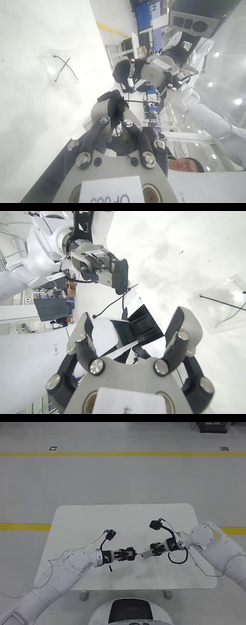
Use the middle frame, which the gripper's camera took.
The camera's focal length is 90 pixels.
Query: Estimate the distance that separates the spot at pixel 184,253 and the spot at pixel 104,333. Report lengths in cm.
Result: 41.9cm
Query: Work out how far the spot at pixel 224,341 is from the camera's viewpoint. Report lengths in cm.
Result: 20.1cm
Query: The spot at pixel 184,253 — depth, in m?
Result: 0.248m
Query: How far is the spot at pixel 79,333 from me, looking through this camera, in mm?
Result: 88mm
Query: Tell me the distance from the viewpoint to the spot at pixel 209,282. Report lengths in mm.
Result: 214mm
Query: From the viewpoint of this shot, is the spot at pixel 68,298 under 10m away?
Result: Yes
